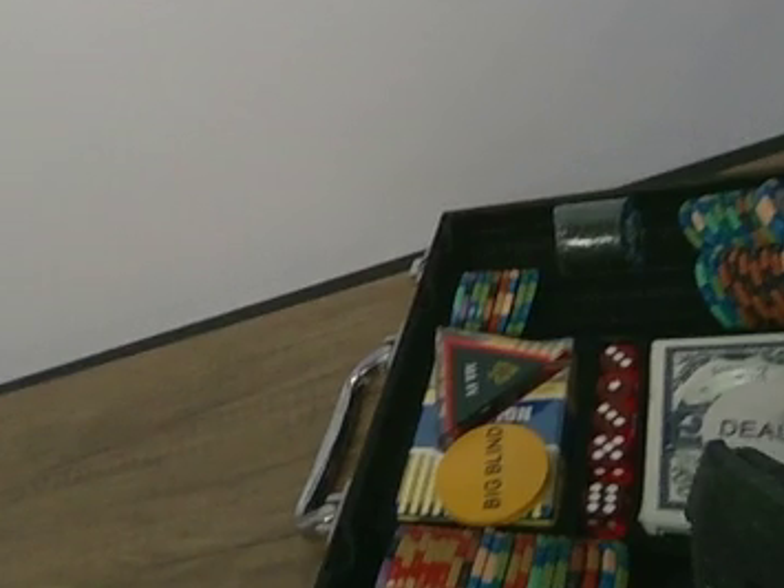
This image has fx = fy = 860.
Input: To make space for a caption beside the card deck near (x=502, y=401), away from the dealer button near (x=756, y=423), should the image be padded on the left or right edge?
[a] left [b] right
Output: a
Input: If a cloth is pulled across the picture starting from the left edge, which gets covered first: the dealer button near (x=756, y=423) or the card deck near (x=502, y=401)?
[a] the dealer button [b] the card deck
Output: b
